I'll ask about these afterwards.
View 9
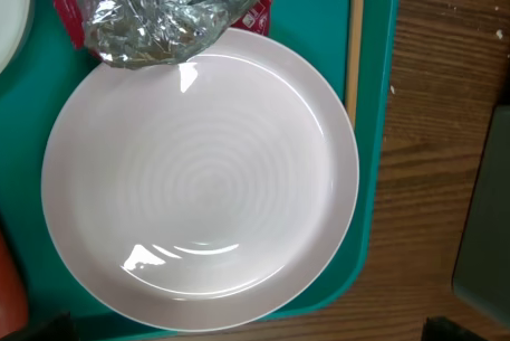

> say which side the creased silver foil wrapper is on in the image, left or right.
Left.
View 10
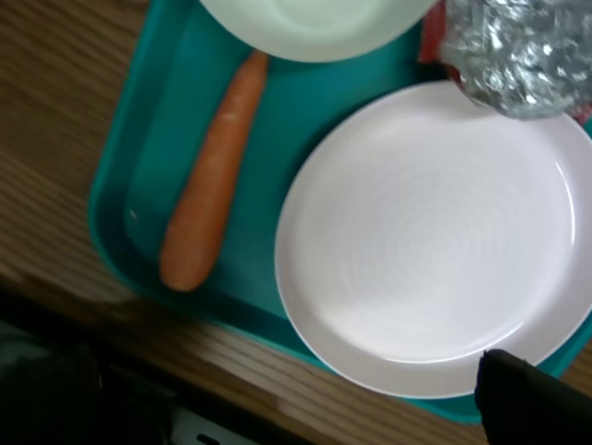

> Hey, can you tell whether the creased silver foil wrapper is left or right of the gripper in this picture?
Right.
